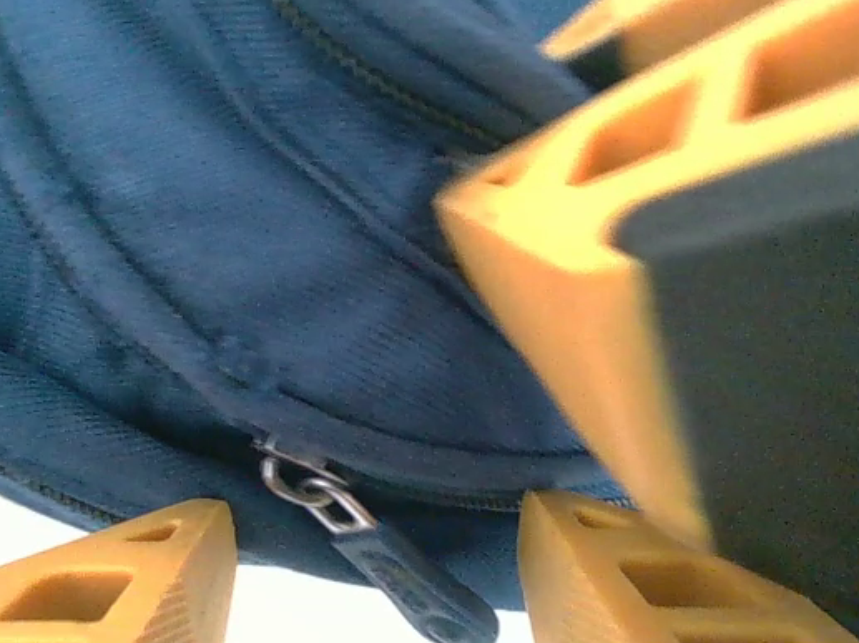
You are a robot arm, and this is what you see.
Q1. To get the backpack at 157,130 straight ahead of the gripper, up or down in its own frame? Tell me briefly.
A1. The gripper should go up.

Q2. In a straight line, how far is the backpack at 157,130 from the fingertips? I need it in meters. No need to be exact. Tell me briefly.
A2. The gap is 0.06m.

